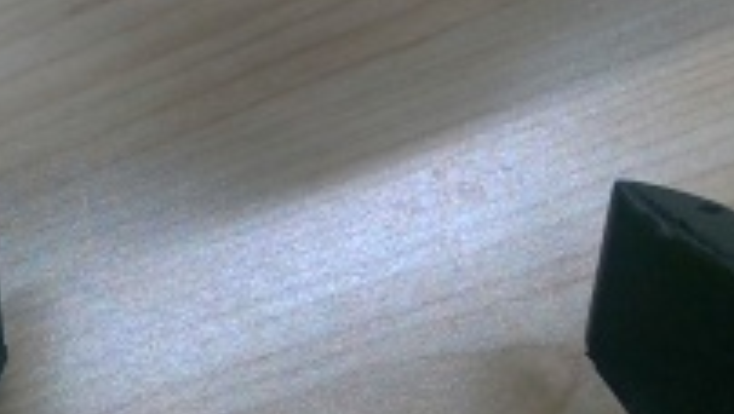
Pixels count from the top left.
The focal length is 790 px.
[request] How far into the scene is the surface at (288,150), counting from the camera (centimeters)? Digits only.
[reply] 12.3
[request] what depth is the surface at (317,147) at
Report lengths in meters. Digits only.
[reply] 0.124
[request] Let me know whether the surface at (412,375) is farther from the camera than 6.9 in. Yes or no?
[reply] no
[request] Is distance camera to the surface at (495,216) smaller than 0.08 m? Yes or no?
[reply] no
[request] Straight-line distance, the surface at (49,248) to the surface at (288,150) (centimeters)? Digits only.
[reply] 3.9
